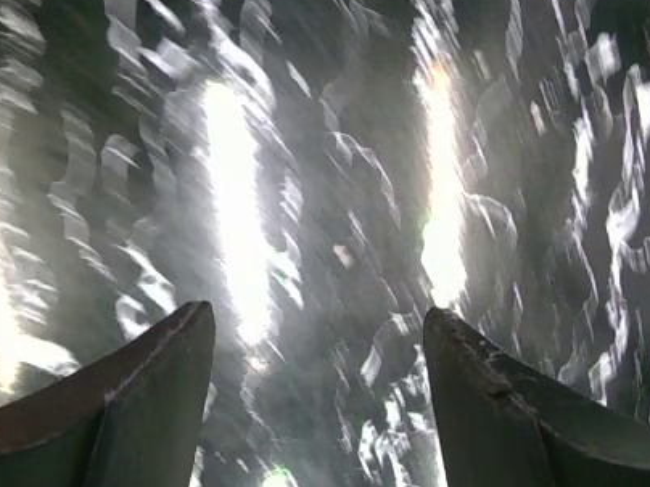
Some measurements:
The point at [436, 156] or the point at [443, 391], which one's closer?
the point at [443, 391]

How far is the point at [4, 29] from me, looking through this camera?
10.0in

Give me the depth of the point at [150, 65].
10.9in

